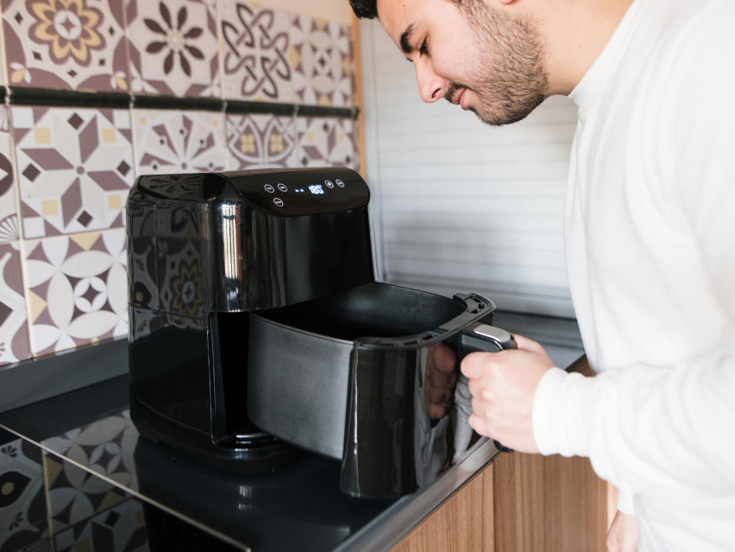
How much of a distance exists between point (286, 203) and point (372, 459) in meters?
0.28

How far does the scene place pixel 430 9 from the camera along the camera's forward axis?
709mm

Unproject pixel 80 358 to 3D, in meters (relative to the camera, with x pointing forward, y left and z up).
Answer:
(1.00, 0.44, -0.13)

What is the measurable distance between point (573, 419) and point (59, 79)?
34.2 inches

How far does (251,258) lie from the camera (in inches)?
25.9

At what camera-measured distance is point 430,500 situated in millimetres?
703

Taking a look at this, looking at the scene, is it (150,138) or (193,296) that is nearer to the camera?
(193,296)

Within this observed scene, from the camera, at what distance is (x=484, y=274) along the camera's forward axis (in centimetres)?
140

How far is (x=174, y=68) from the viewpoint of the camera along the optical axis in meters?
1.12

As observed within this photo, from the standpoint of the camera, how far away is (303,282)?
70 cm

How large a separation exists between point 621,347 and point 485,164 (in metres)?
0.79

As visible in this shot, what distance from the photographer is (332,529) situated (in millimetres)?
620

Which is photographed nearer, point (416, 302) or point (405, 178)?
point (416, 302)

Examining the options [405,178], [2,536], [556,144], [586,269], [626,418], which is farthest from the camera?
[405,178]

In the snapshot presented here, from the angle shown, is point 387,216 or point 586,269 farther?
point 387,216

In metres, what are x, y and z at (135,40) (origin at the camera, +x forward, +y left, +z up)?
(1.06, 0.38, 0.39)

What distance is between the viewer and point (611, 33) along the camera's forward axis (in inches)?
25.2

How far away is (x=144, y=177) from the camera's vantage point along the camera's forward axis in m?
0.74

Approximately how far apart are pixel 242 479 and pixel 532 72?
0.55m

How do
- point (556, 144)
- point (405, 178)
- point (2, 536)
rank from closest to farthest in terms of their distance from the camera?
point (2, 536)
point (556, 144)
point (405, 178)

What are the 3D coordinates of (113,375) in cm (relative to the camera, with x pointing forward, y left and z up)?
(105, 41, -16)

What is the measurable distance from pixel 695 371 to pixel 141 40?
972 mm

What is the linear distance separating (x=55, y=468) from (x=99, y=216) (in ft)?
1.37
